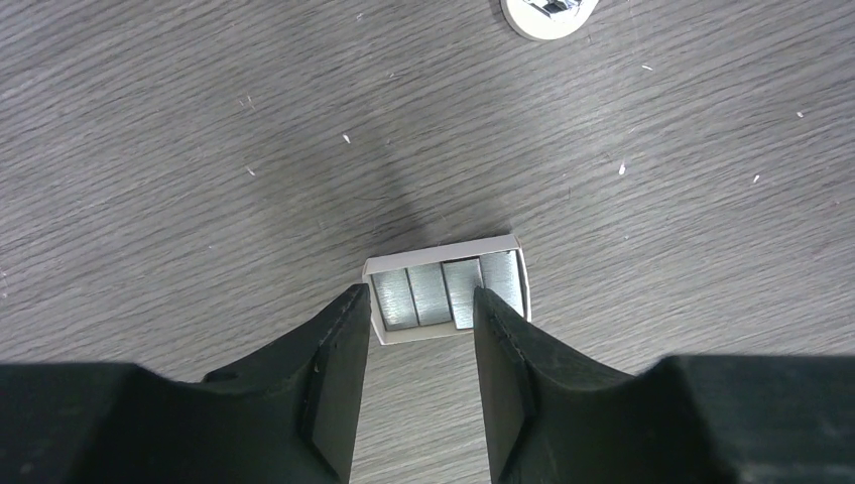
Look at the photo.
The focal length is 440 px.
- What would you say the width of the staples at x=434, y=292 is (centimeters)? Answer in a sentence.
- A gripper closing on the staples at x=434, y=292 needs an opening of about 1.2 centimeters.
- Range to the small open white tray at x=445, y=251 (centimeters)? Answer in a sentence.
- Relative to the camera, the small open white tray at x=445, y=251 sits at a depth of 15.4 centimeters.
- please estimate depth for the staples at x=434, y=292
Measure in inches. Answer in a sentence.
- The staples at x=434, y=292 sits 6.1 inches from the camera.
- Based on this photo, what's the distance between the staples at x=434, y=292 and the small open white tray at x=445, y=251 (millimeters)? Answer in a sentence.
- The vector from the staples at x=434, y=292 to the small open white tray at x=445, y=251 has a length of 15 millimeters.
